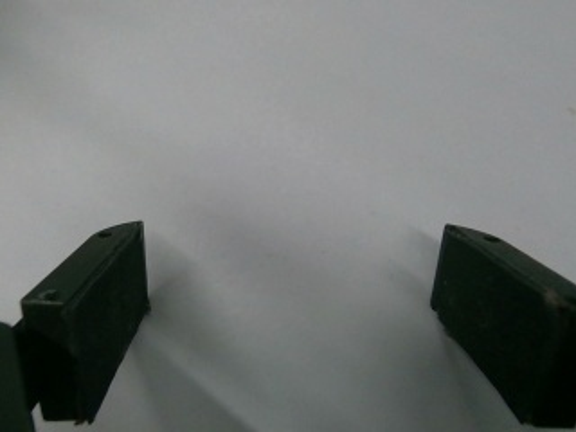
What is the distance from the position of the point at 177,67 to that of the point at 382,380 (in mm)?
125

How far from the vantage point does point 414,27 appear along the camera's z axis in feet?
0.54

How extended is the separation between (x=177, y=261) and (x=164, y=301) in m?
0.01

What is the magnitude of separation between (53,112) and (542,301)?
137 mm

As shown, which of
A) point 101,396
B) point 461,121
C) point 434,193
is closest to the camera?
point 101,396

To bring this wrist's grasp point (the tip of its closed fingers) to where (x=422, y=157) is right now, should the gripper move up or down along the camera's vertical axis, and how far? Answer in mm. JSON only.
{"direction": "up", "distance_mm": 25}

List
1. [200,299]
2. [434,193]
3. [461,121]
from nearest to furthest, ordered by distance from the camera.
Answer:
[200,299] < [434,193] < [461,121]

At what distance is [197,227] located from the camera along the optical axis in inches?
3.91

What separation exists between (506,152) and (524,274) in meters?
0.08

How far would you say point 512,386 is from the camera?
2.81 inches

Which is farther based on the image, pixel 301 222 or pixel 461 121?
pixel 461 121

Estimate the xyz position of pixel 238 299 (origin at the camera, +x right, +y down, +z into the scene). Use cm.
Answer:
(-1.2, 2.0, 9.1)

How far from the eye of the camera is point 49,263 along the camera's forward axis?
0.09 meters

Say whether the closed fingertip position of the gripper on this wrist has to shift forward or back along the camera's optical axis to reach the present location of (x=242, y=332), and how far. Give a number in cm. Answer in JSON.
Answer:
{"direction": "back", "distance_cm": 2.5}

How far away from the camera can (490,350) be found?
0.08 meters

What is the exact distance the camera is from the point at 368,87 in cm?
14.5

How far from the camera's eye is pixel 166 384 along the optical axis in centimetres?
8.1

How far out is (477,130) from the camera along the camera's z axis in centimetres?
13.8

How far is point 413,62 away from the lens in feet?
0.50

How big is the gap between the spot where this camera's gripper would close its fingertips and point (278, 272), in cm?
1.9

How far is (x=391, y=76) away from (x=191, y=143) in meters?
0.08

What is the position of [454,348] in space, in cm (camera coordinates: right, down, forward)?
(3.7, 2.9, 9.0)

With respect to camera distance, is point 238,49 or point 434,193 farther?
point 238,49

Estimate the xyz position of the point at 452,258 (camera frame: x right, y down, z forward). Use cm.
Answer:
(3.5, 0.9, 8.7)

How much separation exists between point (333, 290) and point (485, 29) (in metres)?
0.14

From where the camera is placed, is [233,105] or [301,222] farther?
[233,105]

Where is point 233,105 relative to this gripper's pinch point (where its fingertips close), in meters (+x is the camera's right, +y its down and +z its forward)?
(-0.016, -0.043, 0.016)
